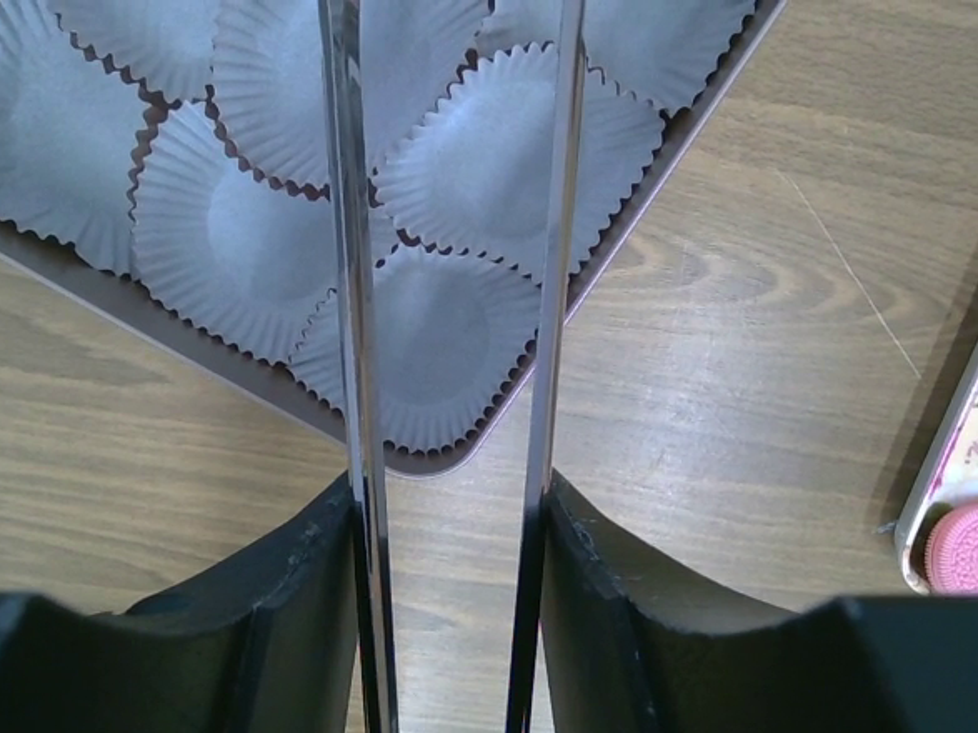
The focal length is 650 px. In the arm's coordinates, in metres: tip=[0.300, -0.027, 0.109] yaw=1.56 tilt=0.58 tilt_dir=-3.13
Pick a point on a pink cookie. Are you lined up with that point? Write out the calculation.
Pink cookie: at (957, 540)
Where the gripper would land: (454, 395)
Error right in the picture ~ 0.195 m
Error up in the picture ~ -0.066 m
Picture right, in the arm's axes = (cos(yaw), sin(yaw)) = (cos(1.56), sin(1.56)) = (0.011, 1.000)
Picture up, in the arm's axes = (-sin(yaw), cos(yaw)) = (-1.000, 0.011)
Move = error right * picture right + error up * picture up = 0.195 * (0.011, 1.000) + (-0.066) * (-1.000, 0.011) = (0.068, 0.194) m
Target = tip + move = (0.300, -0.027) + (0.068, 0.194) = (0.368, 0.167) m
Distance to move = sqrt(0.068**2 + 0.194**2) = 0.206 m
Lined up (within 0.02 m)? 0.206 >= 0.02, so no
